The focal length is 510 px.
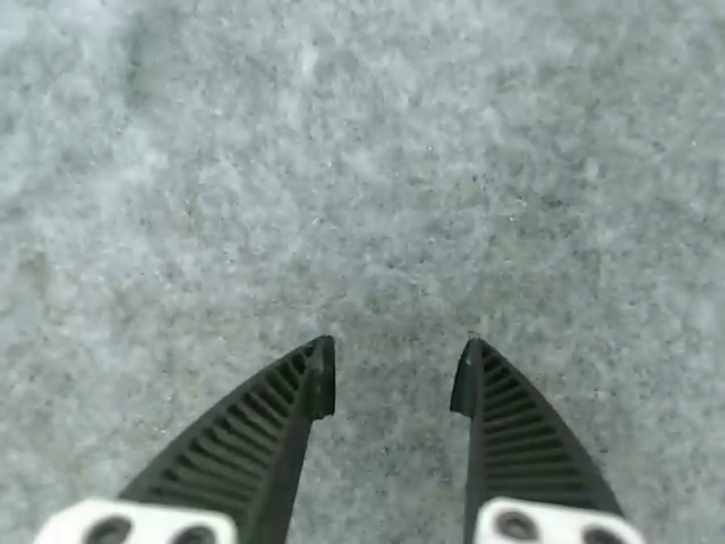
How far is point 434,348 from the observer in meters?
0.136

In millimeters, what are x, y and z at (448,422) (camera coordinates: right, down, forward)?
(19, 39, 134)

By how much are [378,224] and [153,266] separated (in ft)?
0.200

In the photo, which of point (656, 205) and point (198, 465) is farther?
point (656, 205)

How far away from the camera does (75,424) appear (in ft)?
0.430

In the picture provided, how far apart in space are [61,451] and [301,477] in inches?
2.42

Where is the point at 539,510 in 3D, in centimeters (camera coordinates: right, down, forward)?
(2.4, 3.5, 7.5)

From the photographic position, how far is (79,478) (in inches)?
5.11

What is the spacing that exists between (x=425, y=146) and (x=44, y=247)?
0.345 ft

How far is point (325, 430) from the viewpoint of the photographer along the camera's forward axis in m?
0.133

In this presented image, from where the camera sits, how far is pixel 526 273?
5.44 inches

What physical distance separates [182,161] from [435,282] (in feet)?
0.249

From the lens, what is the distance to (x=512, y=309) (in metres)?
0.137

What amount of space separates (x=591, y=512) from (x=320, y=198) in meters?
0.096

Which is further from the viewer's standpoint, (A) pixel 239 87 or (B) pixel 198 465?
(A) pixel 239 87

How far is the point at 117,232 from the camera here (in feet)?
0.447

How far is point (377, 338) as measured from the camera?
135 millimetres

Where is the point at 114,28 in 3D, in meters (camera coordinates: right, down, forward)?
(-0.072, -0.068, 0.142)

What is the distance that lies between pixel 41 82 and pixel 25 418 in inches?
3.55

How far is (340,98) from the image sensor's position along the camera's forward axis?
0.142 meters
